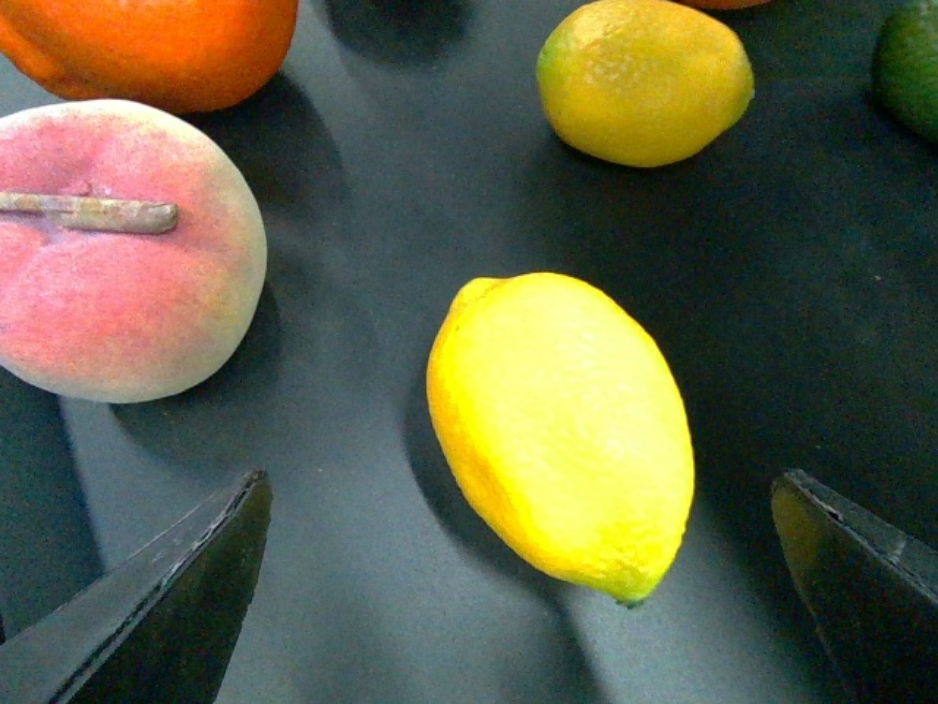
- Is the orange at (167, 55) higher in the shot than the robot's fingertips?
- Yep
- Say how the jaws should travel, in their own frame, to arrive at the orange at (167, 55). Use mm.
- Left: 101 mm, up: 62 mm and forward: 125 mm
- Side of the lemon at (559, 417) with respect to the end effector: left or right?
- Right
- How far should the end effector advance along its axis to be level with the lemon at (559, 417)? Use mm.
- 35 mm
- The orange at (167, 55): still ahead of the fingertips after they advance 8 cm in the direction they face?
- Yep
